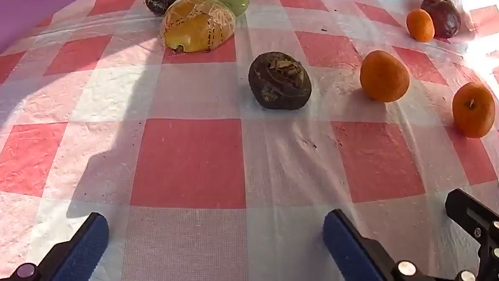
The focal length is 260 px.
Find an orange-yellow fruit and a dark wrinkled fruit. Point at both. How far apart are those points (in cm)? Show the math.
Orange-yellow fruit: at (384, 77), depth ≈ 13.9 cm
Dark wrinkled fruit: at (279, 81), depth ≈ 14.4 cm
Gap in the image plane ≈ 7.3 cm
Depth gap = 14.4 - 13.9 = 0.5 cm
Straight-line distance = √(gap in the image plane² + depth gap²) = √(7.3² + 0.5²) = 7.3 cm
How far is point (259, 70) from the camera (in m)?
0.148
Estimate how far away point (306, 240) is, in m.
0.109
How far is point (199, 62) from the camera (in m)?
0.185
